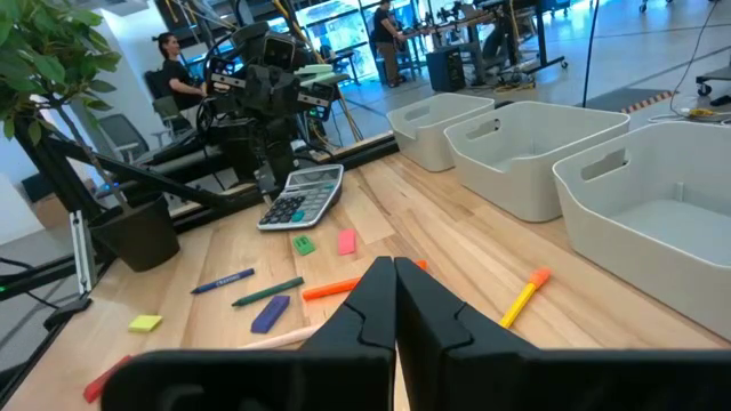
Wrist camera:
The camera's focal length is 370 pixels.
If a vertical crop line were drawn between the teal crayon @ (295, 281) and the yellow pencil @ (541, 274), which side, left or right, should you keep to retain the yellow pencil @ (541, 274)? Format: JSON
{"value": "right"}
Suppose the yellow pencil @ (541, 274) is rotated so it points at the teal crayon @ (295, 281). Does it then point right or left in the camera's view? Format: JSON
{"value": "left"}
